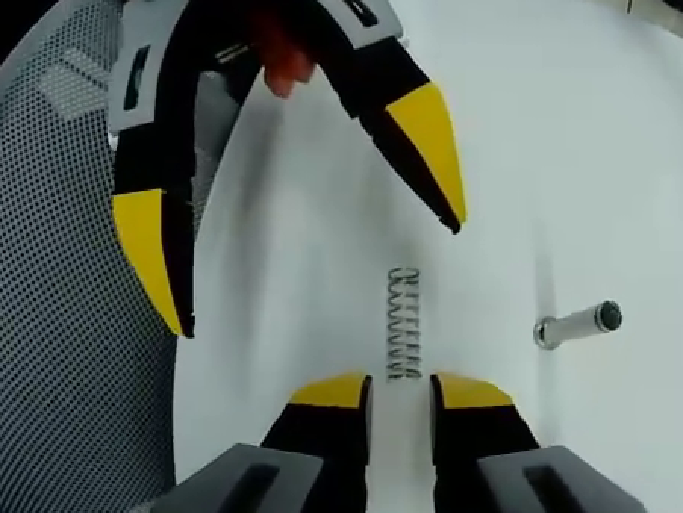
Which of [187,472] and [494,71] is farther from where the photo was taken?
[494,71]

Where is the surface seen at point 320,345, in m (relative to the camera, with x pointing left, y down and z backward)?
(0.011, 0.044, -0.155)

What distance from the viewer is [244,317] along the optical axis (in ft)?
0.551

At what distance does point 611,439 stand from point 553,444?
0.127 ft

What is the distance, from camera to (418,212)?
170 mm

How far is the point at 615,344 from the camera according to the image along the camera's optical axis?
0.122m

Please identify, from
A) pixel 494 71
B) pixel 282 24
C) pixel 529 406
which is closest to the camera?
pixel 282 24

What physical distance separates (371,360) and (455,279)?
0.191ft

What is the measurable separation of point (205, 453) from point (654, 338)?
10.54 inches

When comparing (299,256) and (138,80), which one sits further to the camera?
(299,256)

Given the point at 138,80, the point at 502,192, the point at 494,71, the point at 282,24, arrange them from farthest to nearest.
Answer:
the point at 494,71 → the point at 502,192 → the point at 282,24 → the point at 138,80

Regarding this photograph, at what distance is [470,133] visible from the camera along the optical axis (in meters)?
0.182

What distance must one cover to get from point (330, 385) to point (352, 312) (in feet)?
0.194

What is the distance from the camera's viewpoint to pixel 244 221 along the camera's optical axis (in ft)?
0.619

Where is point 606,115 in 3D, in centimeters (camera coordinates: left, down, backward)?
(-20.4, -11.0, -16.9)

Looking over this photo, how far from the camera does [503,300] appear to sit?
14.5cm

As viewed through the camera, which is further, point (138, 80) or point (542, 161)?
point (542, 161)

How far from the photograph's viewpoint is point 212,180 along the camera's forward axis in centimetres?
21.7

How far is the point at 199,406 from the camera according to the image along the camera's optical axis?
15.5 cm

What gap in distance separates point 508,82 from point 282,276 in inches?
8.37

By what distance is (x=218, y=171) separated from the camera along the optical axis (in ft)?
0.682

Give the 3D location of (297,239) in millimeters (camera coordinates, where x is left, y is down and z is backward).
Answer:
(25, -9, -178)

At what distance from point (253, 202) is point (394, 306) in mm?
106
